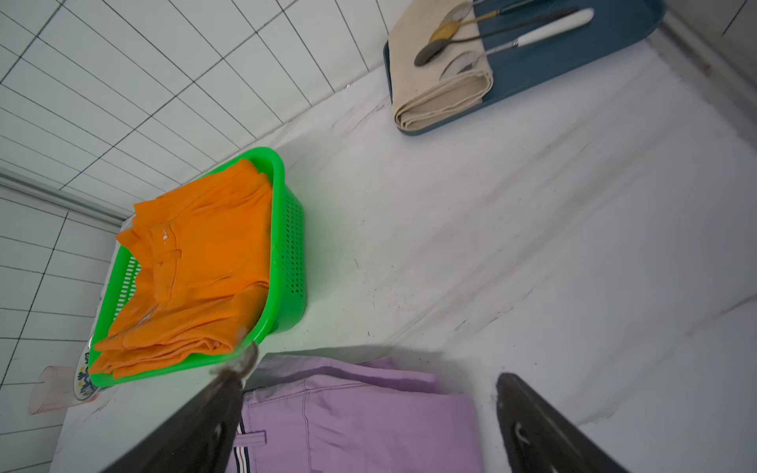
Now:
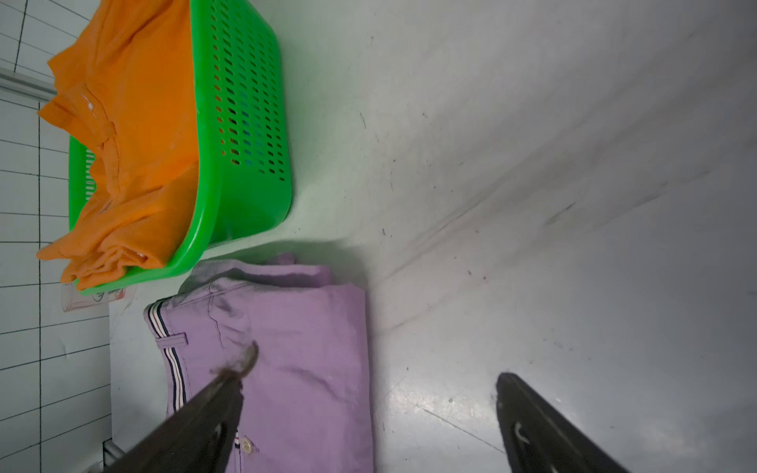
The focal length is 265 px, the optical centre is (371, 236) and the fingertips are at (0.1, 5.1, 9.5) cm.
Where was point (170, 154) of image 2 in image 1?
[228, 277]
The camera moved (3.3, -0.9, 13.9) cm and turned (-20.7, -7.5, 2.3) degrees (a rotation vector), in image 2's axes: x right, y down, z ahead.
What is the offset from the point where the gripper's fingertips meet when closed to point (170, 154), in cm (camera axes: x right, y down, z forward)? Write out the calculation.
In image 1: (228, 277)
Lens distortion: small
With the camera's turn undone = (228, 277) rotated by (20.7, 7.5, -2.3) degrees = (269, 185)
Parallax in x = 269 - 170 = 99 px
Pixels from centre = 269 - 371 = -102 px
Depth = (focal length · move right - pixels from centre · move ahead) / parallax = (265 · 3.3 - (-102) · 13.9) / 99 = (874.5 - (-1417.8)) / 99 = 2292.3 / 99 = 23.2 cm
Right of the camera ≈ -17.6 cm
Down from the camera ≈ -6.7 cm
From the fingertips = (right, down, depth) - fingertips = (-17.6, -6.7, 23.2) - (0.1, 5.1, 9.5) = (-17.7, -11.8, 13.7) cm
Between the fingers? no
